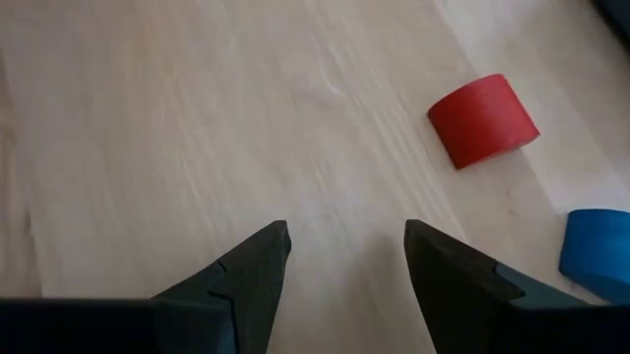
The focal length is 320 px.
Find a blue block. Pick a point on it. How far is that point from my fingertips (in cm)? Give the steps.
Where the fingertips would meet: at (347, 232), depth: about 10.9 cm
Blue block: at (598, 253), depth: about 11.9 cm
Ahead = object depth - fingertip depth = 11.9 - 10.9 = 1.0 cm
Right of the fingertips: about 9.7 cm
Down from the fingertips: about 1.0 cm
Total distance = sqrt(ahead^2 + right^2 + down^2) = sqrt(1.0^2 + 9.7^2 + 1.0^2) = 9.8 cm
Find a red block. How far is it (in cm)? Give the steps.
Pixel: (483, 120)
Edge pixels: (442, 143), (520, 101)
Size in pixels = sqrt((520 - 442)^2 + (143 - 101)^2) = 89 px
Actual size: about 3.4 cm
Distance = focal length * actual size / size in pixels = 320 * 3.4 / 89 = 12.2 cm
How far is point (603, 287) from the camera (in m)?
0.121
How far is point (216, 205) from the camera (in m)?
0.108
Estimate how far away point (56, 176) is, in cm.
10.1
